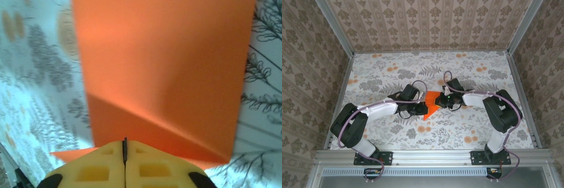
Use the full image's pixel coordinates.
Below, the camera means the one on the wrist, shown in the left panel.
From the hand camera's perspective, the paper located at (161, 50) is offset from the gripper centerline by 0.042 meters up.
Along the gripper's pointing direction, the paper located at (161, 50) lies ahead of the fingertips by 0.022 meters.
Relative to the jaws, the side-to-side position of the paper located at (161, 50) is 0.018 meters right.
